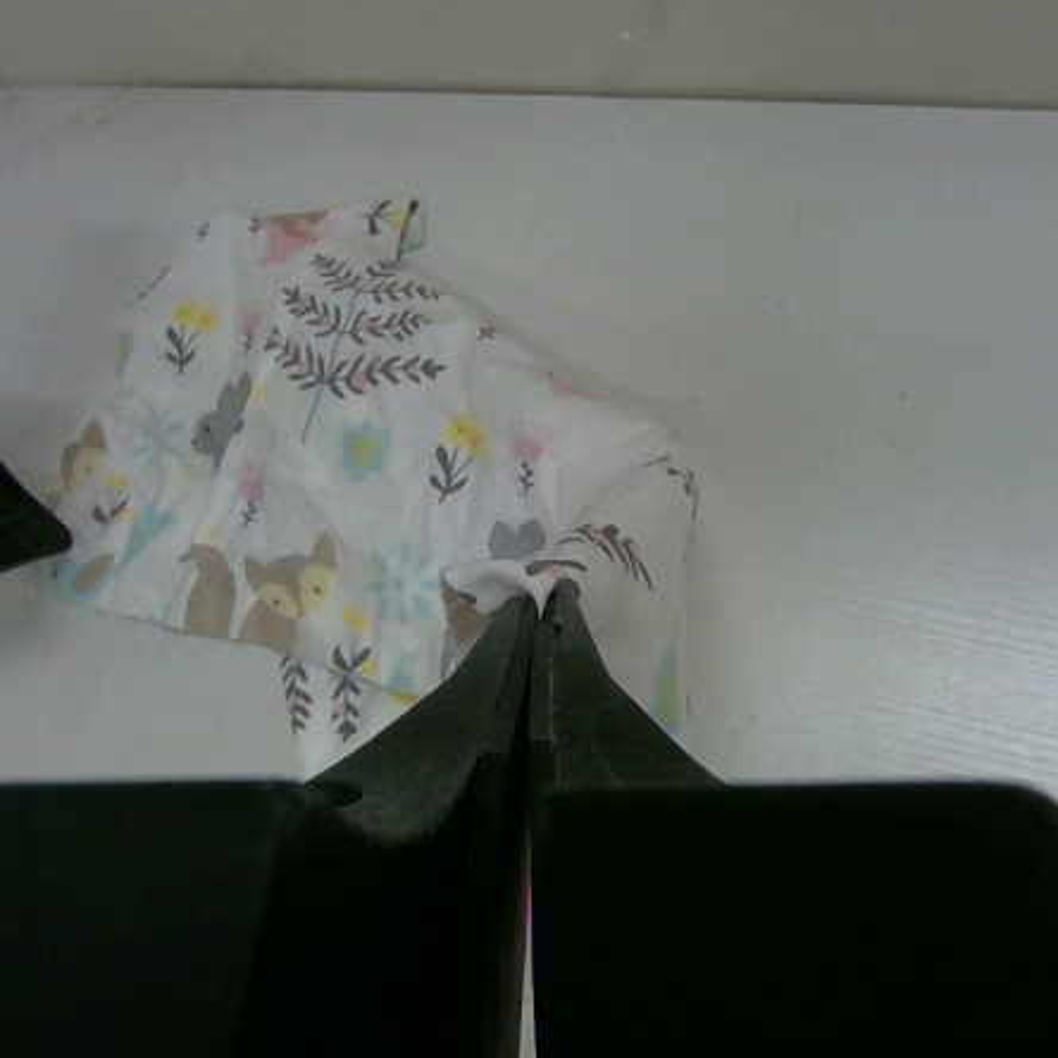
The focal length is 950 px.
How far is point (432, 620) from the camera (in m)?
0.400
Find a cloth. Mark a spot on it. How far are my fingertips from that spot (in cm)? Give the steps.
Where the fingertips would meet: pixel (543, 615), depth: about 14.9 cm
Cloth: pixel (325, 468), depth: about 45.4 cm
Forward = object depth - fingertip depth = 45.4 - 14.9 = 30.5 cm
Right of the fingertips: about -11.6 cm
Down from the fingertips: about -3.1 cm
Total distance = sqrt(forward^2 + right^2 + down^2) = sqrt(30.5^2 + (-11.6)^2 + (-3.1)^2) = 32.8 cm
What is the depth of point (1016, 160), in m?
0.399
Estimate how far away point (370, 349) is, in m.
0.460
